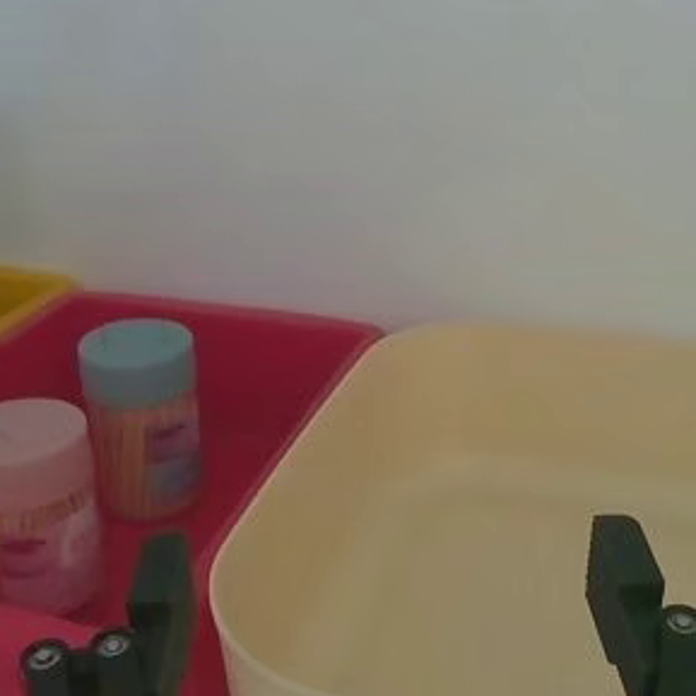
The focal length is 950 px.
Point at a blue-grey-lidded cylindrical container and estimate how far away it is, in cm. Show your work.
Position in the image: (138, 362)
Edge pixels: (131, 321), (159, 517)
Apparent size = sqrt((159 - 131)^2 + (517 - 321)^2) = 198 px
Real size: about 8.8 cm
Depth = focal length * real size / apparent size = 950 * 8.8 / 198 = 42.2 cm
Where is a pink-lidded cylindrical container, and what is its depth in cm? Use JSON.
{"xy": [20, 453], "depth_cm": 32.7}
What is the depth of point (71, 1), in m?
0.462
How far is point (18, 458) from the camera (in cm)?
32.4
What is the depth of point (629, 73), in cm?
39.6
